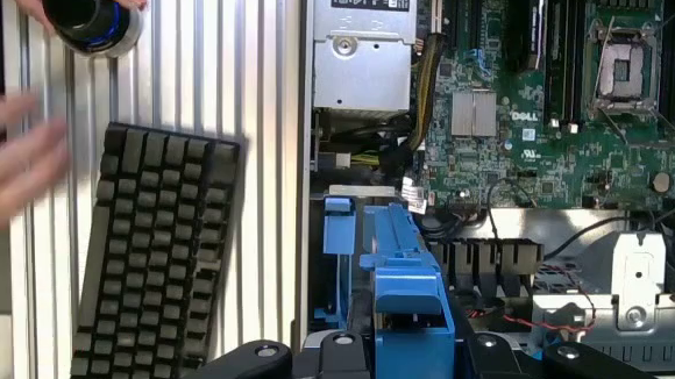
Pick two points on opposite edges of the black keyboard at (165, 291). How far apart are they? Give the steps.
Real size ≈ 11.9 cm
Edge pixels: (84, 279), (214, 299)
Apparent size = √((214 − 84)² + (299 − 279)²) = 132 px
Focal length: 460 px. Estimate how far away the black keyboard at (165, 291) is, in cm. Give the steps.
Depth = focal length × real size ÷ apparent size = 460 × 11.9 ÷ 132 = 41.5 cm
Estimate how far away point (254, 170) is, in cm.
46.5
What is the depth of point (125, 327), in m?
0.434
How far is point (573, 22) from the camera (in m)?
0.455
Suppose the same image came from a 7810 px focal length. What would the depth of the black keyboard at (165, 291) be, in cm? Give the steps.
Depth = focal length × real size ÷ apparent size = 7810 × 11.9 ÷ 132 = 704.1 cm
